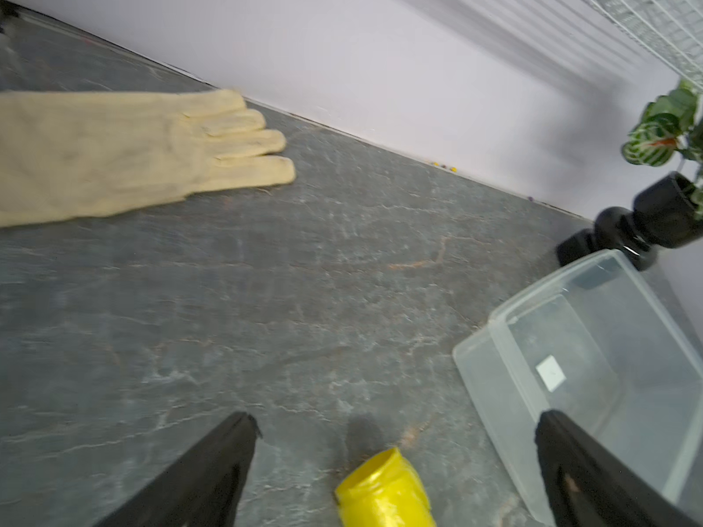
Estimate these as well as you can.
The separation between the fingertips and the yellow roll measures 15.1 cm.
The sideways correction needed to align the end effector with the cream glove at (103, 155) is 26.1 cm to the left.
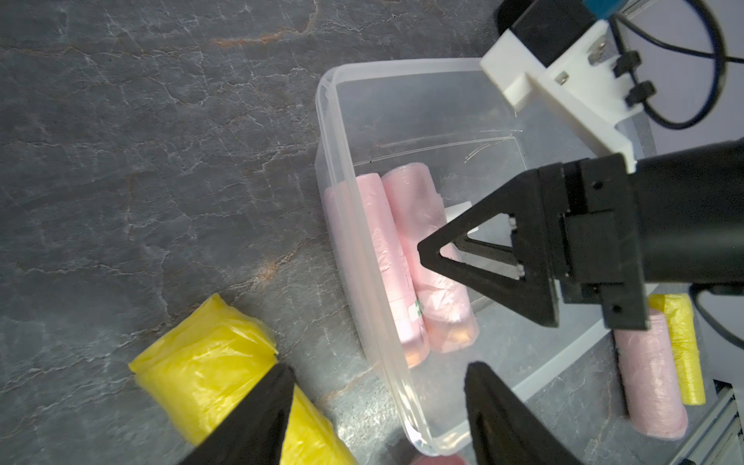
The separation between the fingertips and the yellow roll at (209, 371) measures 9.4 cm.
